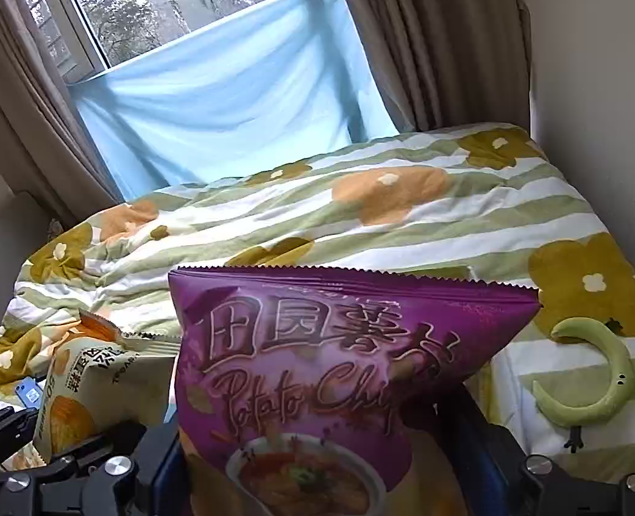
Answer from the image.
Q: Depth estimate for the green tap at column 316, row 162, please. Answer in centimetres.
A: There isn't a green tap in this view.
Q: Is there a green crescent toy in view? Answer yes or no.
A: Yes
Q: What depth does the camera see the spot at column 170, row 246 at (centimetres)?
A: About 106.6 centimeters
Q: Point to the purple chip bag, then give the depth in centimetres.
A: column 331, row 406, 7.6 centimeters
